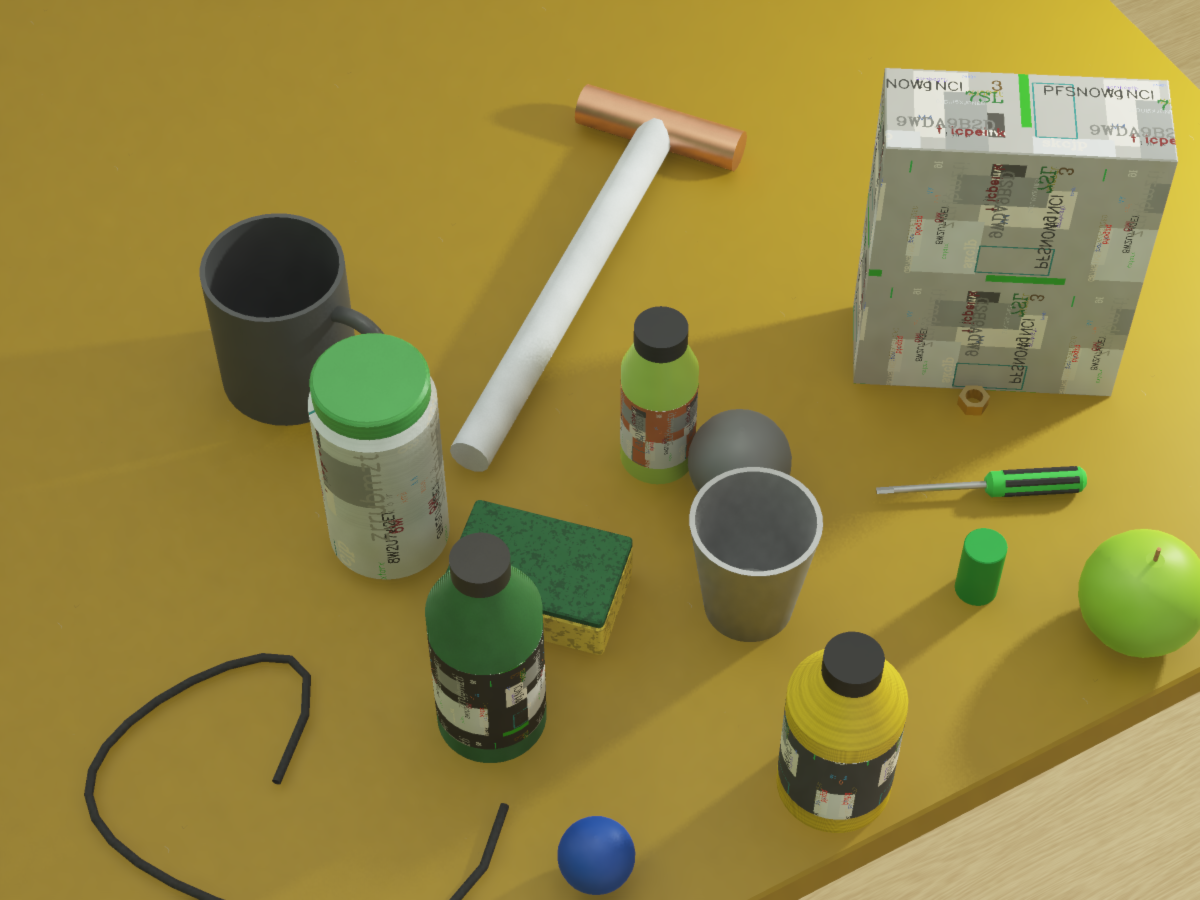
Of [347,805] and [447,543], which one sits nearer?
[347,805]

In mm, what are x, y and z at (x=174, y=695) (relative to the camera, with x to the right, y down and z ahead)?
(-231, 133, 1238)

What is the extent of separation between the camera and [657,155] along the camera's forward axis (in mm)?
1458

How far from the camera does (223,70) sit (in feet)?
5.03

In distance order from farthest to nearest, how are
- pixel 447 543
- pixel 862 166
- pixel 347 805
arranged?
pixel 862 166
pixel 447 543
pixel 347 805

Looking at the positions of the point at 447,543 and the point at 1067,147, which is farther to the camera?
the point at 447,543

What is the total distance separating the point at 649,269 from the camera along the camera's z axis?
1.43 meters

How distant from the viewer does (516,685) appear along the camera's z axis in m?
1.16

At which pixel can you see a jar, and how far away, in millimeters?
[379,455], 1187 millimeters

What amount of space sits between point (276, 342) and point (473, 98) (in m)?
0.30

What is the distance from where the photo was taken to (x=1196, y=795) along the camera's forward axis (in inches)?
86.54

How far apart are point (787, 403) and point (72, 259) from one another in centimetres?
45.8

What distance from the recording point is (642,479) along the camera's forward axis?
4.349ft

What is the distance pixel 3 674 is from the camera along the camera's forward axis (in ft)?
4.10

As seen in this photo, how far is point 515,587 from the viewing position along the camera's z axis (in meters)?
1.13

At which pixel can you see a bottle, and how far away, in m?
(487,653), 1.130 m

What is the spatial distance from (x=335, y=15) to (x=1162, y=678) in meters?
0.72

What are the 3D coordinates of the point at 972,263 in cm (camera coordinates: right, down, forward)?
(20.9, -10.5, 127.8)

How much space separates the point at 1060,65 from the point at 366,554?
0.61m
